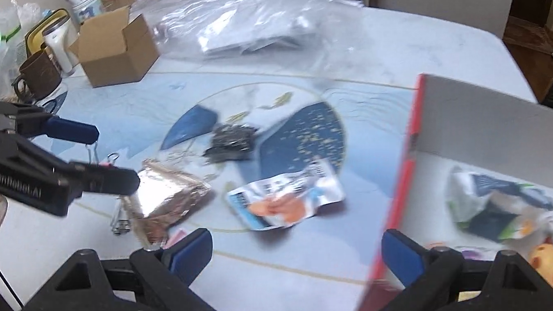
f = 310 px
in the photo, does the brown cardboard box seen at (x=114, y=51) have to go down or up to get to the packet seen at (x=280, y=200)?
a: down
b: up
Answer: a
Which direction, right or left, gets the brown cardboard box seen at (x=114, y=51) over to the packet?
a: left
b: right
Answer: b
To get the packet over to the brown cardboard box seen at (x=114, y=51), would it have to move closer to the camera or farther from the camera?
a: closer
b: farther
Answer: b
